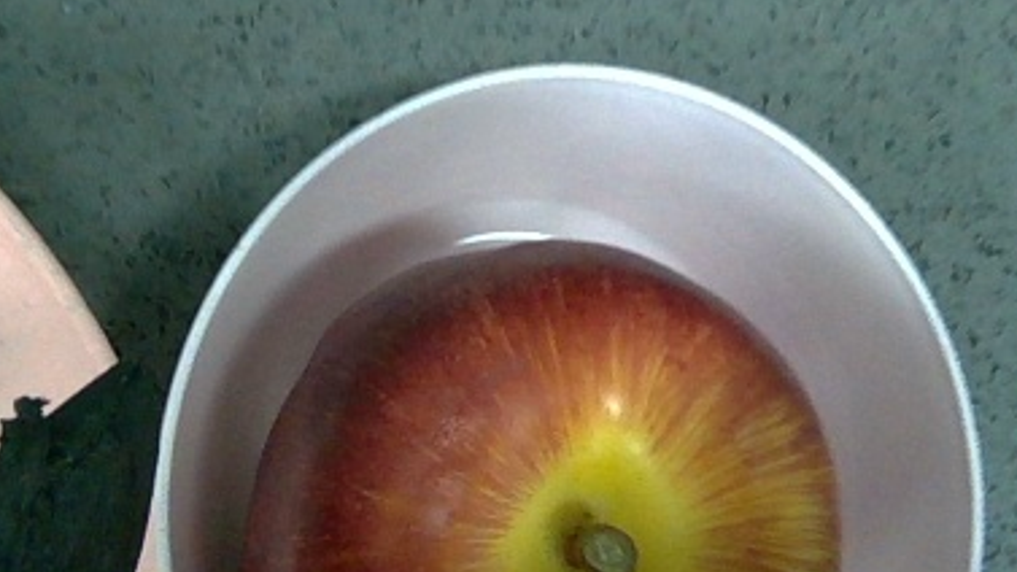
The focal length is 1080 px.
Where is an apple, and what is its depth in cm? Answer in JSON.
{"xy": [540, 565], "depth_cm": 11.5}
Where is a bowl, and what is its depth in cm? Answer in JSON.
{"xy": [643, 163], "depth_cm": 17.2}
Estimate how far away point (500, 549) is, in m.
0.115
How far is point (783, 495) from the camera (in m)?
0.122
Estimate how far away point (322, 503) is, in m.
0.120
